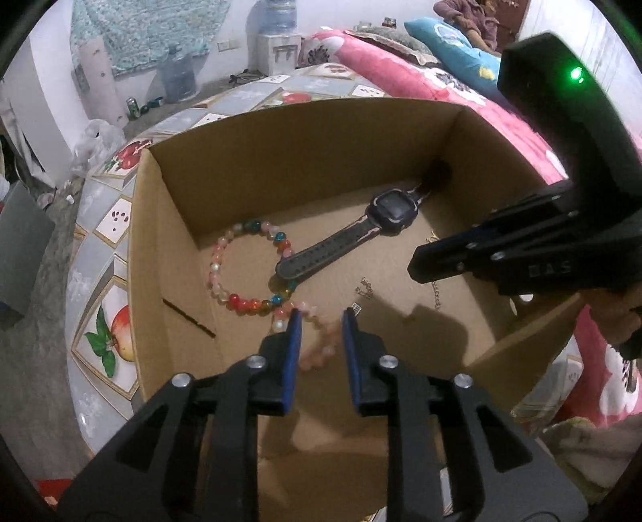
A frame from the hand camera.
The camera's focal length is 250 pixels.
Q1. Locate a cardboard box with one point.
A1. <248, 168>

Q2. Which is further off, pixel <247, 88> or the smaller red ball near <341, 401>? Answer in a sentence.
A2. I can't tell, because I don't see any smaller red ball.

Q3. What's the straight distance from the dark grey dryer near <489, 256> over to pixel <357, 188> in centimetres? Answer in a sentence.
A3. There isn't a dark grey dryer in this view.

